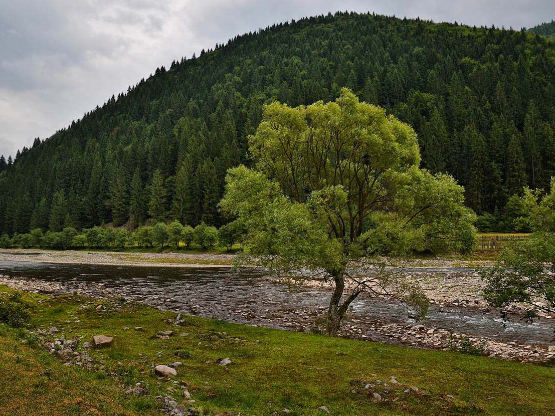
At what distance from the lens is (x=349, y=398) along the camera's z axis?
924cm

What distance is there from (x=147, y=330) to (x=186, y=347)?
13.2ft

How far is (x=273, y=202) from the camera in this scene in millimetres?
17197

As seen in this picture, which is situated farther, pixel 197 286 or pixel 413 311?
pixel 197 286

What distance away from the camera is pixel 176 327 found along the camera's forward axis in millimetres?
17118

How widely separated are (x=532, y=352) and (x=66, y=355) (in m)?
21.0

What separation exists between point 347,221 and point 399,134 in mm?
5797

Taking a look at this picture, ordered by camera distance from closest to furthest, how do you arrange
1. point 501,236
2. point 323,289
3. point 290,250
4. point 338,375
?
point 338,375 → point 290,250 → point 323,289 → point 501,236

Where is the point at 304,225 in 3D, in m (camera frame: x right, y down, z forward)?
(1.28, 0.83, 15.26)

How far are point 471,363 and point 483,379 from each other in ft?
6.12

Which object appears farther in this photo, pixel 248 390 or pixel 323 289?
pixel 323 289

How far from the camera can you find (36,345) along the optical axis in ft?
38.5

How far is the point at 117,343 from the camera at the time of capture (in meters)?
13.7

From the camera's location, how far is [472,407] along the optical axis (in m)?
8.73

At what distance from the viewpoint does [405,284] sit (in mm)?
16401

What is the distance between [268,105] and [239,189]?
20.4ft

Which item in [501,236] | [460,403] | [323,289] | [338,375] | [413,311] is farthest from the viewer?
[501,236]

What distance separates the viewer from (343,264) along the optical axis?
52.9ft

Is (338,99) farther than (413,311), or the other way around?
(413,311)

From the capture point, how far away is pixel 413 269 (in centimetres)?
5307

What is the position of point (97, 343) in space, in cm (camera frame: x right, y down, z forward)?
(-766, 575, 1308)

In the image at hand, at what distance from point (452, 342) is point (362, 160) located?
35.6 ft

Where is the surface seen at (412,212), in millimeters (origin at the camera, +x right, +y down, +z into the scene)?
(7396, 231, 17726)
